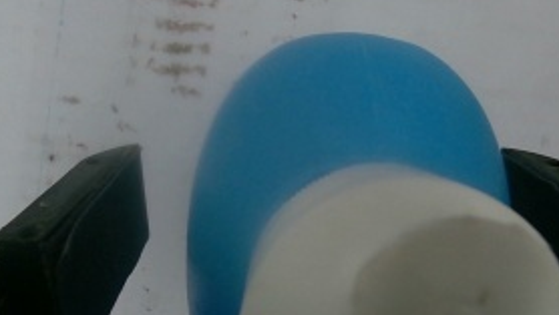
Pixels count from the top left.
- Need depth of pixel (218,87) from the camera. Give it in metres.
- 0.223 metres
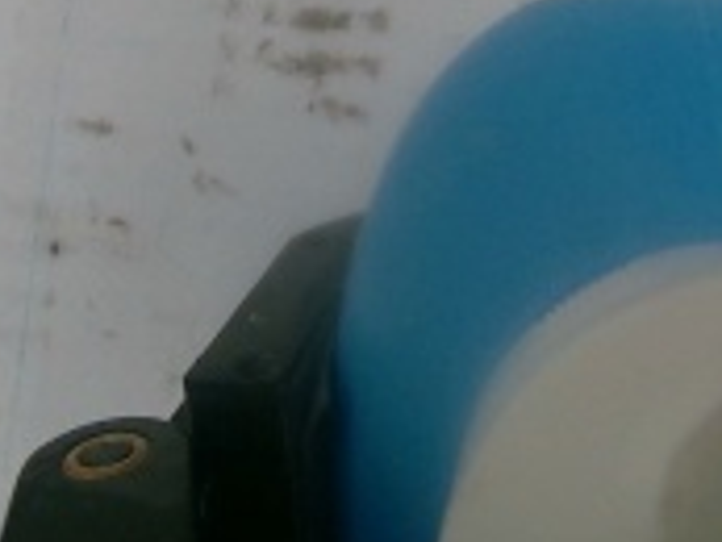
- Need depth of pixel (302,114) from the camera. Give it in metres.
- 0.228 metres
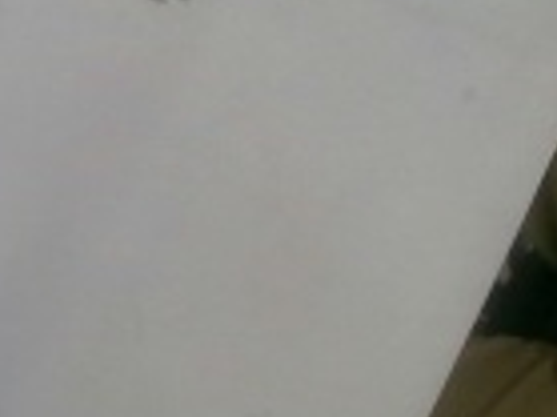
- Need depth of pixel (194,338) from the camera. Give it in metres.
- 0.331 metres
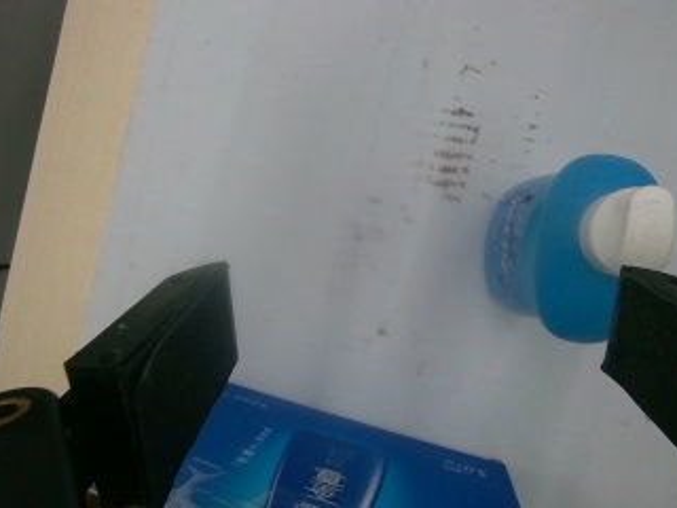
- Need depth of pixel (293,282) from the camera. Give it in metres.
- 0.371 metres
